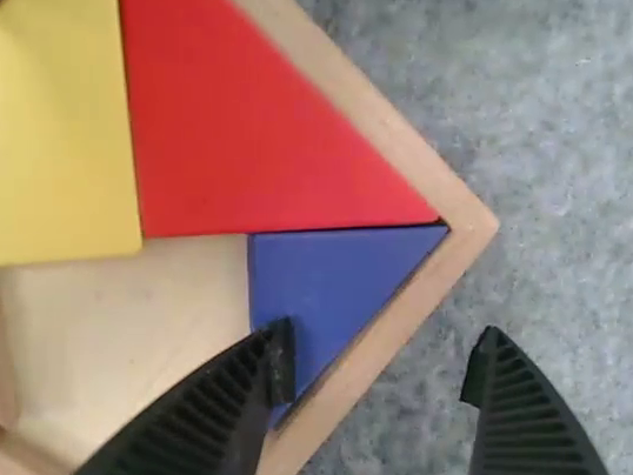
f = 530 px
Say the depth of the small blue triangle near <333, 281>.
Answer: 0.124 meters
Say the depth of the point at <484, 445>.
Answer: 0.087 meters
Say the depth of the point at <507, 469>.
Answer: 0.081 meters
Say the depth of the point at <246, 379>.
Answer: 0.105 meters
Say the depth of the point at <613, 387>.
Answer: 0.159 meters
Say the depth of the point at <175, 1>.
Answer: 0.107 meters
